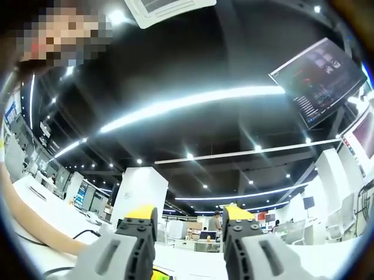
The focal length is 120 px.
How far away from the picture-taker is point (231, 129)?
2.504 metres

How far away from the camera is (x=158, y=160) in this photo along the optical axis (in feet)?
11.406

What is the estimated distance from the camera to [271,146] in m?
2.687

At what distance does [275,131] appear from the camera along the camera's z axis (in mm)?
2299

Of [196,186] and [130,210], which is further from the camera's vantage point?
[196,186]

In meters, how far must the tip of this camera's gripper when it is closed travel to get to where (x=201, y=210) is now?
5.813

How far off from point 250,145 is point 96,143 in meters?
4.532

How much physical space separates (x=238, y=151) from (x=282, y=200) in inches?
188.78

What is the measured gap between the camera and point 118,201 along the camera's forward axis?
2758mm

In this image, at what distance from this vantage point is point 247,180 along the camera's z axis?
12.747 ft

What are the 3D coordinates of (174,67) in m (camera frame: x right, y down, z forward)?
(-0.219, -1.282, 1.650)

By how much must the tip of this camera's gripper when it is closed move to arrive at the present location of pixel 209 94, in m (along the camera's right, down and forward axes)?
(0.271, -0.792, 1.435)

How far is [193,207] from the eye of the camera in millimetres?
5089

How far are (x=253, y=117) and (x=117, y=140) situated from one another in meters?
3.434

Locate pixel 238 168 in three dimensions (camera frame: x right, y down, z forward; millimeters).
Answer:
(1500, 592, 3429)

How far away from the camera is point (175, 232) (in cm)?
200.1

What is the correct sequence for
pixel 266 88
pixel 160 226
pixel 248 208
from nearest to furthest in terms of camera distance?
pixel 266 88, pixel 160 226, pixel 248 208

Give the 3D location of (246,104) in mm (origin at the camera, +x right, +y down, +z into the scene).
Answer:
(1087, -813, 2003)

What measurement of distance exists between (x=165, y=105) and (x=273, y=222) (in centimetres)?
544.6

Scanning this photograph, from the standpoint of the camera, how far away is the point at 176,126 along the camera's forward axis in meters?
2.620

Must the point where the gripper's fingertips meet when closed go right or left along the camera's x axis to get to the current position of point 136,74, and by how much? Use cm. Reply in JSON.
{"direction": "left", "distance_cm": 90.6}

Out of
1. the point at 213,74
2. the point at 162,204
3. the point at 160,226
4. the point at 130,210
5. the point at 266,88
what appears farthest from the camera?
the point at 162,204

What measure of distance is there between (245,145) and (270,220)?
3369 mm

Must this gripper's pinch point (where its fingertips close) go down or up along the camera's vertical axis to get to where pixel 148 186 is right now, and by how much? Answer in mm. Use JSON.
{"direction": "down", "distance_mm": 940}

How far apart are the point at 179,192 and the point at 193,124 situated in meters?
3.537

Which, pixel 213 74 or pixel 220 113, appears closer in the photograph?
pixel 213 74

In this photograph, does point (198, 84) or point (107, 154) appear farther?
point (107, 154)
